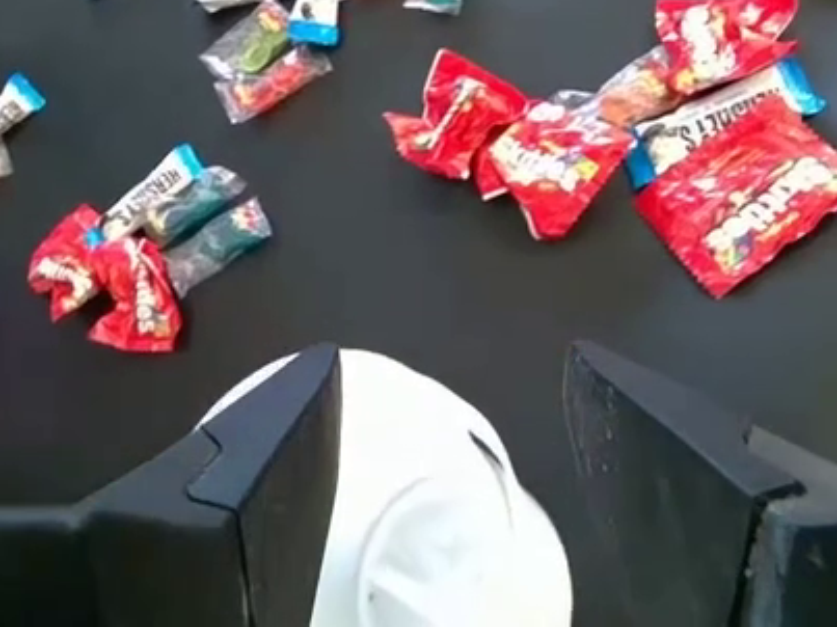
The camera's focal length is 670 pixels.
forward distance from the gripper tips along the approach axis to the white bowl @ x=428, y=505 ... 16.3 centimeters
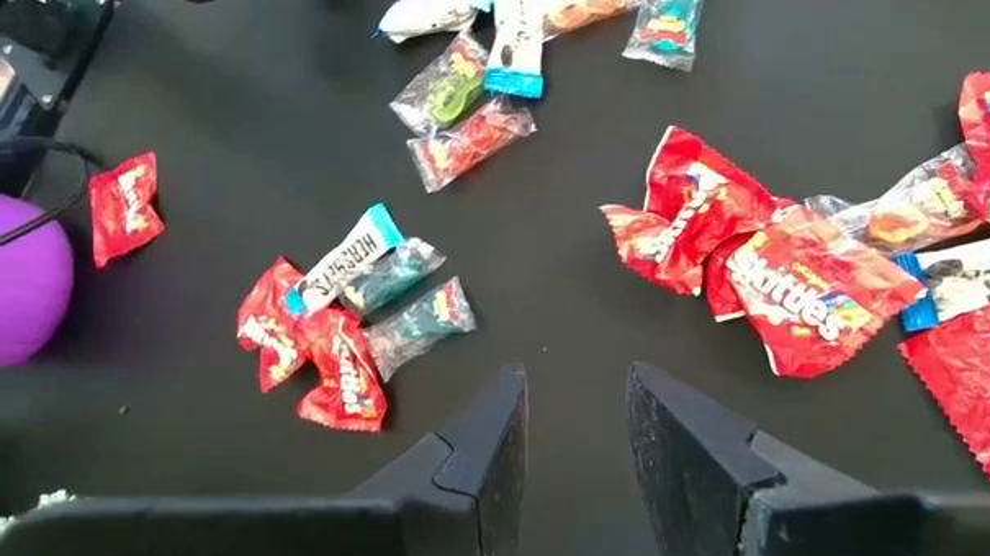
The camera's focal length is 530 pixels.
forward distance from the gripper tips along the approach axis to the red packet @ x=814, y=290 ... 12.2 centimeters
